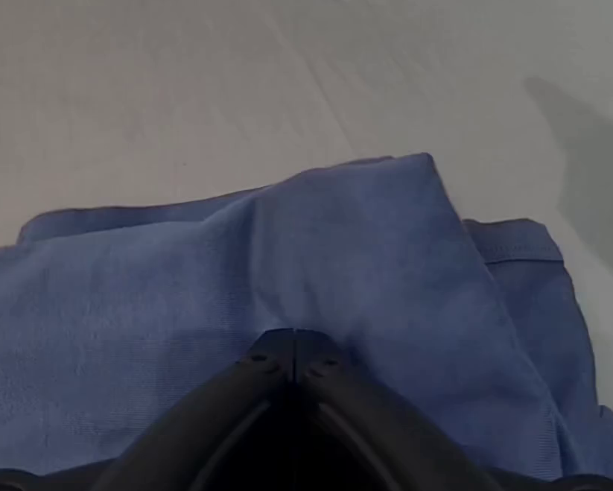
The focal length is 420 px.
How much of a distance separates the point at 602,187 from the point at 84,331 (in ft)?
0.735

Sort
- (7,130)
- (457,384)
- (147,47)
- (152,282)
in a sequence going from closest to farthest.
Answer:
(457,384) < (152,282) < (7,130) < (147,47)

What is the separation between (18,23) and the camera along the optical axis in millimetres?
258

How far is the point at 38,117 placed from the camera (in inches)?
8.03

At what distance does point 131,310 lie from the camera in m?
0.136

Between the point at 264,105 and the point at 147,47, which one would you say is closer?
the point at 264,105

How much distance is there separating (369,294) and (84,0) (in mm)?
311

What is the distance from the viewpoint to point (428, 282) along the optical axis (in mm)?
132

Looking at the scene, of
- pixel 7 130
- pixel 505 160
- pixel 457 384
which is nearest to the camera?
pixel 457 384

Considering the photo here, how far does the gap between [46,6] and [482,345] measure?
375mm

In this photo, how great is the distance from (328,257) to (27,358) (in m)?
0.115

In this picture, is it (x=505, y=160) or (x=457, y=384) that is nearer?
(x=457, y=384)

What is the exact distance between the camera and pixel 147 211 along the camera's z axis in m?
0.174

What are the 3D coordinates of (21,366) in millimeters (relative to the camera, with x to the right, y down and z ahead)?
(-102, 50, 131)

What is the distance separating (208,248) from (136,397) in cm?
5.6

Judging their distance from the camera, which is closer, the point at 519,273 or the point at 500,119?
the point at 519,273

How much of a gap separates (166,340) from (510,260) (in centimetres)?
12.1

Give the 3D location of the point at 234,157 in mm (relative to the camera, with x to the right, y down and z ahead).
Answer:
(-32, -39, 185)

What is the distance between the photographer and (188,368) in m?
0.129

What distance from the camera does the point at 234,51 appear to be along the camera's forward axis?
221mm

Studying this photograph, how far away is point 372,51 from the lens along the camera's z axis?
21.5cm

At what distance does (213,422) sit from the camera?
7.7 cm

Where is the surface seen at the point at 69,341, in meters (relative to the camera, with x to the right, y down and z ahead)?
(-0.081, 0.037, 0.133)
